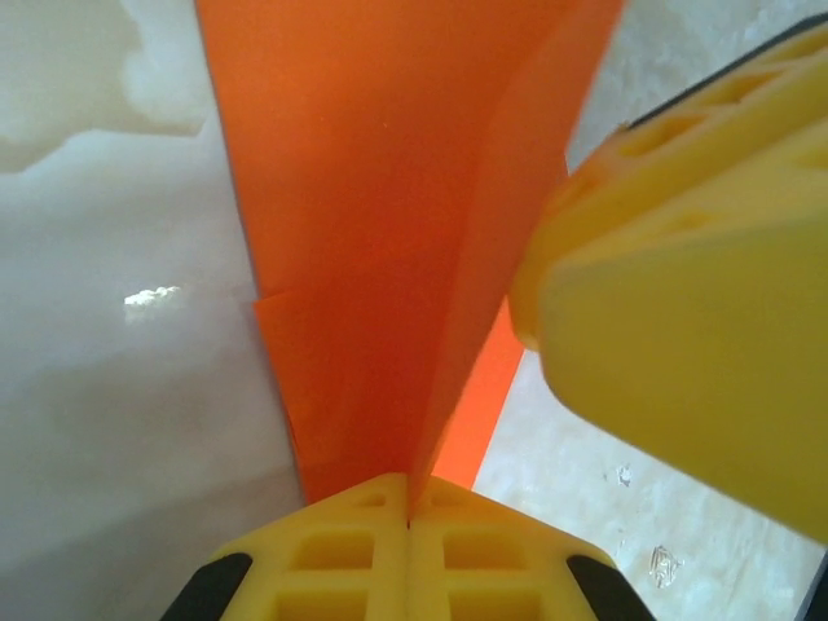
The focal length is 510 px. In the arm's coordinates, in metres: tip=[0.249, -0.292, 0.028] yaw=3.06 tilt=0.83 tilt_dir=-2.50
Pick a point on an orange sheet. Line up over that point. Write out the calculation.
Orange sheet: at (397, 130)
Where the gripper would land: (364, 483)
Gap right in the image ≈ 0.008 m
Gap up in the image ≈ 0.076 m
Image right, in the arm's axes = (cos(yaw), sin(yaw)) = (cos(3.06), sin(3.06)) = (-0.997, 0.082)
Image up, in the arm's axes = (-sin(yaw), cos(yaw)) = (-0.082, -0.997)
Move = gap right × image right + gap up × image up = 0.008 × (-0.997, 0.082) + 0.076 × (-0.082, -0.997) = (-0.014, -0.075) m
Goal = tip + move = (0.249, -0.292) + (-0.014, -0.075) = (0.235, -0.367) m
Length of the move = √((-0.014)² + (-0.075)²) = 0.076 m
Lined up before moving (within 0.02 m)? 0.076 ≥ 0.02, so no
